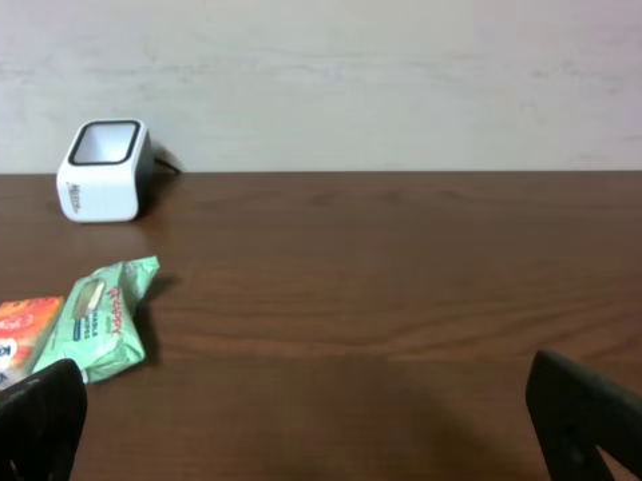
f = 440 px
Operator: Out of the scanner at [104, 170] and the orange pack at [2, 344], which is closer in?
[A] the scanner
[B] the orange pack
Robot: B
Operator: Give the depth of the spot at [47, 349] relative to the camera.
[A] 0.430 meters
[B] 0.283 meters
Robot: B
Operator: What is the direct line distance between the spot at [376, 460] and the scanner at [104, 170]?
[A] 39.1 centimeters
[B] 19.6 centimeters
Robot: A
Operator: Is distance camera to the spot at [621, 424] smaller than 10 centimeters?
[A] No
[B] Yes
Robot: B
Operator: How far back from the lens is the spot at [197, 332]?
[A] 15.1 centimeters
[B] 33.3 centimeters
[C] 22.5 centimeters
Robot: B
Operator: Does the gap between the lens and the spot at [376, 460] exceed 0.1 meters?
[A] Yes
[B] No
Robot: A
